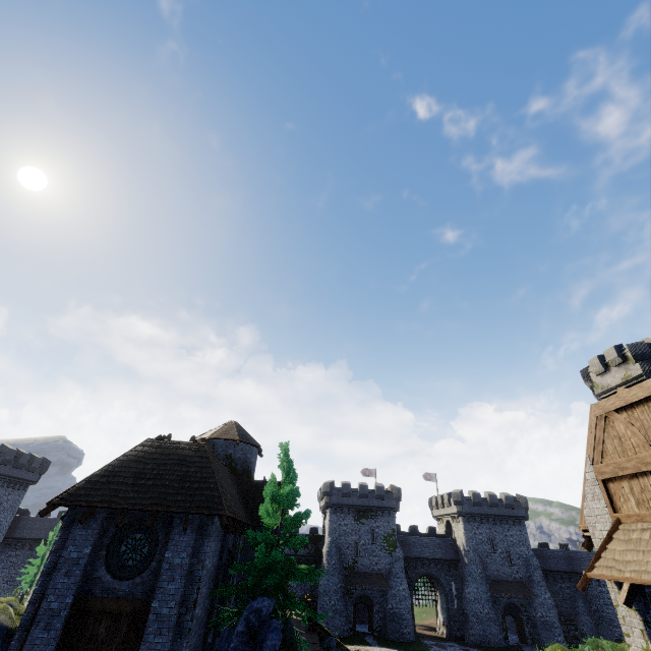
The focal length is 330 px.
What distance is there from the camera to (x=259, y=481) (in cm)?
2681

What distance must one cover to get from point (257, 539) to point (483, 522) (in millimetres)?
46777

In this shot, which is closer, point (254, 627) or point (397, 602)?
point (254, 627)

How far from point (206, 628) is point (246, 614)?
131 inches

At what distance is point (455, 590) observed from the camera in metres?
46.3

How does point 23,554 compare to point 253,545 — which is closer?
point 253,545

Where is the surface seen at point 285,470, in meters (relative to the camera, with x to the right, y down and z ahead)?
(-2.20, 7.95, 17.86)

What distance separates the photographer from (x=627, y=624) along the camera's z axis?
327 inches

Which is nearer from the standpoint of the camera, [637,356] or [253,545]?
[253,545]

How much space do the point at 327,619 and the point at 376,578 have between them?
7792 mm

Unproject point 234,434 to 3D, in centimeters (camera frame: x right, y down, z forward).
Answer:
(-776, 932, 2773)

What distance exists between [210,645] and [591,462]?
50.8 ft

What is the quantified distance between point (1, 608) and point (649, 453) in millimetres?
21894

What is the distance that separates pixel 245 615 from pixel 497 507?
49439 mm

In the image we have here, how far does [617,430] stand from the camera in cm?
914

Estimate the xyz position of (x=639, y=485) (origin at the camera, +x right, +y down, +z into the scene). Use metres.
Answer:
(8.14, 4.16, 8.45)

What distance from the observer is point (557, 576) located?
47000 millimetres

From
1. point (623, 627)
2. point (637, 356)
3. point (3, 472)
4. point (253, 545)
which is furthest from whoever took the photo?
point (3, 472)

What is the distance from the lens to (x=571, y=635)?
43562 mm

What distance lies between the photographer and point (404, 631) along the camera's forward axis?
40188 millimetres

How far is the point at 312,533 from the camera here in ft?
169

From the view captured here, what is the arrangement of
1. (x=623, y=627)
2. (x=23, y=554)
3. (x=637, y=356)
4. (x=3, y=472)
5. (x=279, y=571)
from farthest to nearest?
(x=23, y=554)
(x=3, y=472)
(x=637, y=356)
(x=279, y=571)
(x=623, y=627)

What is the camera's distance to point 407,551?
4781 cm
